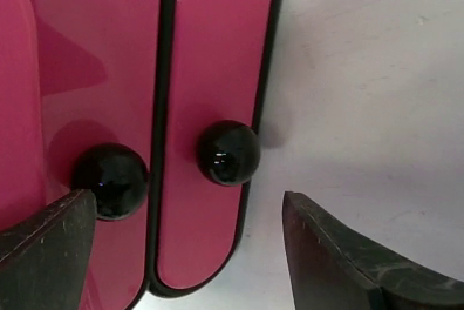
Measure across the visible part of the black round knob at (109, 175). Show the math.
True span: about 3.0 cm
Opposite edges: (88, 151), (137, 208)
Span in pixels = sqrt((137 - 88)^2 + (208 - 151)^2) = 75 px
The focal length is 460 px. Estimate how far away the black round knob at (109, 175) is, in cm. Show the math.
Distance = focal length * true span / span in pixels = 460 * 3.0 / 75 = 18.4 cm
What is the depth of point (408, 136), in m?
0.177
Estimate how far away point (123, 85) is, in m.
0.182
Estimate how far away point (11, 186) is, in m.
0.143
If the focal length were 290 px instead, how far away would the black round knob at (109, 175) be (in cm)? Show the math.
Distance = focal length * true span / span in pixels = 290 * 3.0 / 75 = 11.6 cm
